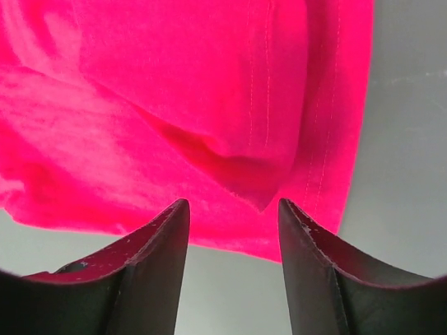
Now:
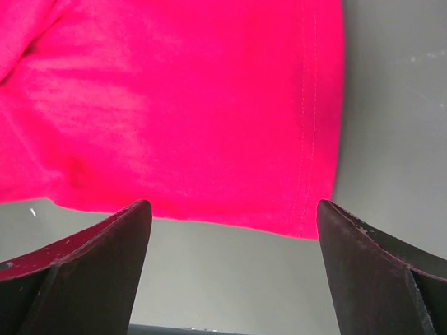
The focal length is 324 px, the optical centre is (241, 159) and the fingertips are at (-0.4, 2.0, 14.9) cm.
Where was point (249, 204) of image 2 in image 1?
[244, 228]
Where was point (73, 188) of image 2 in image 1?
[36, 202]
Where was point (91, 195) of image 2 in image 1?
[58, 210]
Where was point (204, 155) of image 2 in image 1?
[193, 171]
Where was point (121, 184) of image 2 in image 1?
[95, 198]
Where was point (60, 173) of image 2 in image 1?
[21, 182]
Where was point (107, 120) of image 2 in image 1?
[78, 124]
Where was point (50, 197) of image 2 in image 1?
[8, 209]
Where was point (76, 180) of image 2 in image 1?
[40, 192]
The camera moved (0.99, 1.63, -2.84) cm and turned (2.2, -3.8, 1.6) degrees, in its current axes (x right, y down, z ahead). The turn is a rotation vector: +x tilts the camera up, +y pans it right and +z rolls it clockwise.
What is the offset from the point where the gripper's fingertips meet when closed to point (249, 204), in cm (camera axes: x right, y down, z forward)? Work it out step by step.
Match in image 1: (244, 228)
Lens distortion: small
With the camera's turn undone = (244, 228) rotated by (-2.2, 3.8, -1.6) degrees = (268, 241)
Shift in y = 241 - 204 = 37 px
Pixels from centre = 241 - 159 = 82 px
Depth = (focal length * move down - pixels from centre * move ahead) / shift = (324 * 1.63 - 82 * (-2.84)) / 37 = (528.12 - (-232.88)) / 37 = 761 / 37 = 20.6 cm
Right of the camera = (x - centre x) * depth / focal length = (249 - 241) * 20.6 / 324 = 0.5 cm
Down from the camera = (y - centre y) * depth / focal length = (204 - 159) * 20.6 / 324 = 2.9 cm
Offset = (right, down, depth) - fingertips = (0.5, 2.9, 20.6) - (-0.4, 2.0, 14.9) = (0.9, 0.9, 5.7) cm
Between the fingers? no
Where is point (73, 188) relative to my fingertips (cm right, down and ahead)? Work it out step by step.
Match in image 1: (36, 202)
Lens distortion: small
With the camera's turn undone = (36, 202) rotated by (-2.2, 3.8, -1.6) degrees = (65, 218)
Shift in y = 218 - 188 = 30 px
Pixels from centre = 218 - 159 = 59 px
Depth = (focal length * move down - pixels from centre * move ahead) / shift = (324 * 1.63 - 59 * (-2.84)) / 30 = (528.12 - (-167.56)) / 30 = 695.68 / 30 = 23.2 cm
Right of the camera = (x - centre x) * depth / focal length = (73 - 241) * 23.2 / 324 = -12.0 cm
Down from the camera = (y - centre y) * depth / focal length = (188 - 159) * 23.2 / 324 = 2.1 cm
Offset = (right, down, depth) - fingertips = (-12.0, 2.1, 23.2) - (-0.4, 2.0, 14.9) = (-11.6, 0.1, 8.3) cm
Between the fingers? no
